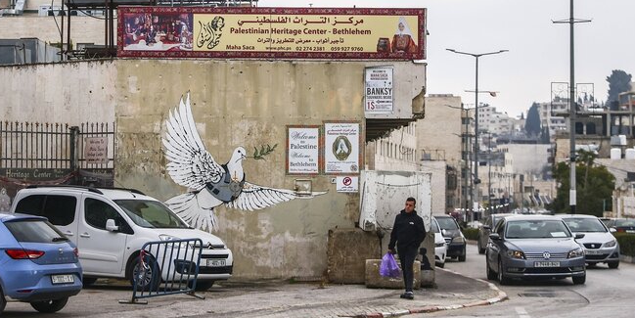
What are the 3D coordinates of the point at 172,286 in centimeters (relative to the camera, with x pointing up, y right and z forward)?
(-220, -250, 2005)

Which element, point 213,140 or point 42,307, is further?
point 213,140

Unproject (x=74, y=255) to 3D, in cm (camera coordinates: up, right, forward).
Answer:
(-135, -339, 1622)

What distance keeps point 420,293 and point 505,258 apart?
13.9 feet

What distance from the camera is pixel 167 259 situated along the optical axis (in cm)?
2050

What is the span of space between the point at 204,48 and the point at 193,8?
0.86 m

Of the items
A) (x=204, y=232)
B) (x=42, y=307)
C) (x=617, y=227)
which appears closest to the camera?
(x=42, y=307)

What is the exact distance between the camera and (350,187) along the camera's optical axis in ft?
78.9

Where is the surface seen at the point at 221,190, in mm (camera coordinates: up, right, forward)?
(-657, -2011, 24359)

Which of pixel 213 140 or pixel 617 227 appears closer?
pixel 213 140

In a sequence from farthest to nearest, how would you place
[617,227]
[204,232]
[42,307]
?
[617,227] > [204,232] > [42,307]

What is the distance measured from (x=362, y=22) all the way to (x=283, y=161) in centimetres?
332

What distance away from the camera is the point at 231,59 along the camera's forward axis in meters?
24.3

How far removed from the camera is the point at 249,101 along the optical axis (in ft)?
79.6

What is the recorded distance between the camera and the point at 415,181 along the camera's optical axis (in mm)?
23062

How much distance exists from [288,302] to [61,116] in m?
8.33

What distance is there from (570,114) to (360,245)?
26.9 meters

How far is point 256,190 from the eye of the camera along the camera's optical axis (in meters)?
24.3

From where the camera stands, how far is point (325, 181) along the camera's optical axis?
24.1 m

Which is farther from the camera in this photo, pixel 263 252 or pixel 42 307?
pixel 263 252

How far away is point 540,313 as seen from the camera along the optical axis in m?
17.7

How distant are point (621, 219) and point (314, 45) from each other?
108 ft

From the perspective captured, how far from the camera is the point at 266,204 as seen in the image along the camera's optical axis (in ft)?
79.4
